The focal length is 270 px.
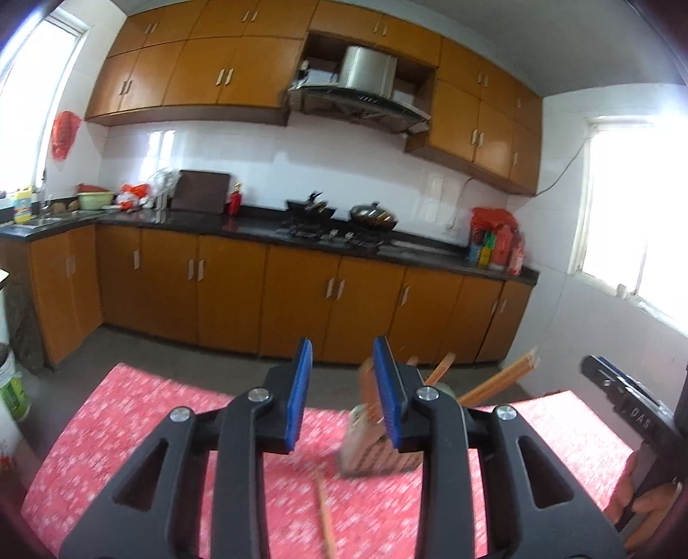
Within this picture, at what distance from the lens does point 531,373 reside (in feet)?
5.075

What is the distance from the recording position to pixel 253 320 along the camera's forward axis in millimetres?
1387

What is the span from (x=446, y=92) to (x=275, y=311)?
1777 mm

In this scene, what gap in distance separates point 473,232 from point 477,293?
643mm

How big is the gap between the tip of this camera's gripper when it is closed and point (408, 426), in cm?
6.7

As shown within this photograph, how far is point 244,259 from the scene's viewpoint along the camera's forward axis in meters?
1.274

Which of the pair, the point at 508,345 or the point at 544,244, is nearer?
the point at 544,244

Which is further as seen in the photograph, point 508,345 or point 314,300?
point 508,345

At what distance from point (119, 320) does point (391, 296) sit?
1.736 metres

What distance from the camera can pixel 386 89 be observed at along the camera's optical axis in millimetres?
1347

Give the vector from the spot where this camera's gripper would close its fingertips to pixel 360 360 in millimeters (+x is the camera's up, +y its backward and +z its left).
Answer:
(-461, -1466, -110)

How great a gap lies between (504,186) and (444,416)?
2.335 m

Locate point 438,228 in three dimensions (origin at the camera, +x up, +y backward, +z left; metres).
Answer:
(0.425, -2.008, -0.768)

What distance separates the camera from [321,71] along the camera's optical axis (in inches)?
58.42

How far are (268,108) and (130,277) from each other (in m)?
1.264

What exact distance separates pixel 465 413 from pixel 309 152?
1886mm

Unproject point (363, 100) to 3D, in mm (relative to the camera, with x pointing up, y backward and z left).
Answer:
(1015, -1239, -113)

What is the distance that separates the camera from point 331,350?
1533 mm

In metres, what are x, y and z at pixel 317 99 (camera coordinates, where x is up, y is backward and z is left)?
(1.075, -1.302, 0.154)

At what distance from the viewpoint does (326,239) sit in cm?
142.7

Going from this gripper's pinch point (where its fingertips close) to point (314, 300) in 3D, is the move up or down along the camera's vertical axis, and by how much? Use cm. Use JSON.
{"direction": "down", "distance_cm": 7.2}

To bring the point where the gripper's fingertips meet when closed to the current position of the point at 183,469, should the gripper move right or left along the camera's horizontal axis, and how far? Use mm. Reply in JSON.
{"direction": "left", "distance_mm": 37}

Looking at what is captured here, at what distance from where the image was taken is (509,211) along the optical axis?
2.006m

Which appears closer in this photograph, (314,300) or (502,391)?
(314,300)

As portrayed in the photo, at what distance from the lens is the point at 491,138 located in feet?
4.864
